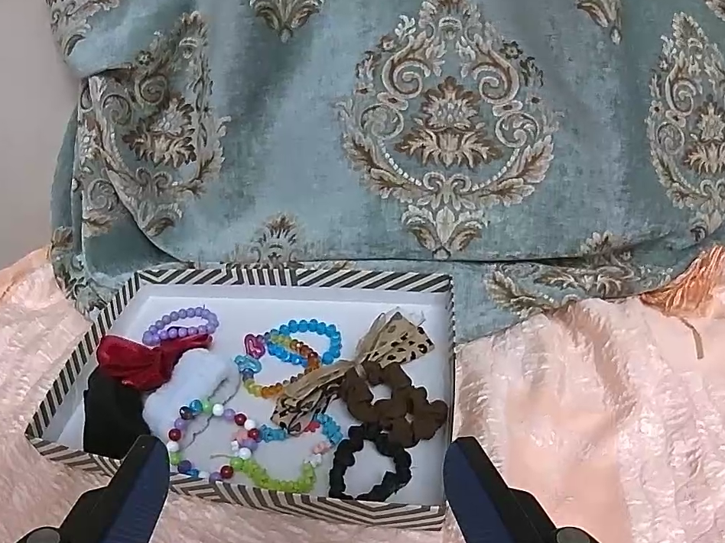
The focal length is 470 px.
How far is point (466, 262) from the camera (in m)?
0.451
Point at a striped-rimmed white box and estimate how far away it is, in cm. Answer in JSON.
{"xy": [250, 296], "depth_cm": 47.4}
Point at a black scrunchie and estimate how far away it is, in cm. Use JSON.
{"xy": [395, 479], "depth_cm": 28.5}
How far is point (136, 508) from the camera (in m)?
0.089
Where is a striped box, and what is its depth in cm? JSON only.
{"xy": [403, 282], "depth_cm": 42.3}
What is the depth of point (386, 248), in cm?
45.0
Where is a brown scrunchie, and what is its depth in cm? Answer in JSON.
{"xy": [408, 417], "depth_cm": 32.7}
